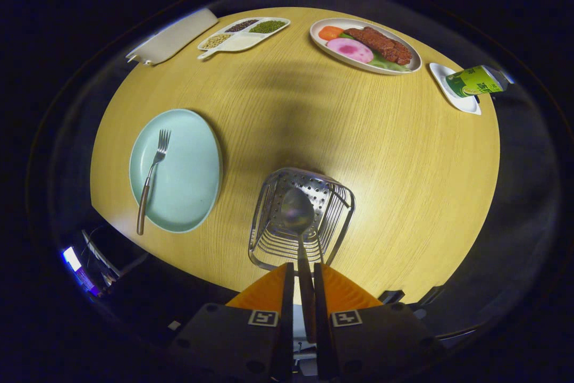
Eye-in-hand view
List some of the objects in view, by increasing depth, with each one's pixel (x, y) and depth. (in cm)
- light blue plate: [184, 189], 22.5 cm
- metal wire basket: [271, 245], 24.8 cm

